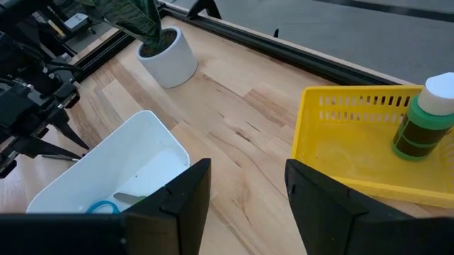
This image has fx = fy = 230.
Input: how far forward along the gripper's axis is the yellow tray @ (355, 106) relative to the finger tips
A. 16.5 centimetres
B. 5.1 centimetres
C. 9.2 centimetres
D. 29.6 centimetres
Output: A
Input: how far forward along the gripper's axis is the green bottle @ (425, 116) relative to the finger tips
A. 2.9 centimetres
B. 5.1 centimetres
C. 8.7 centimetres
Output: C
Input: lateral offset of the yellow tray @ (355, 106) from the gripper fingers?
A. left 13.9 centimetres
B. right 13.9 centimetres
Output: B
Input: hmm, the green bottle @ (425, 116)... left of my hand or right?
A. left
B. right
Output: B
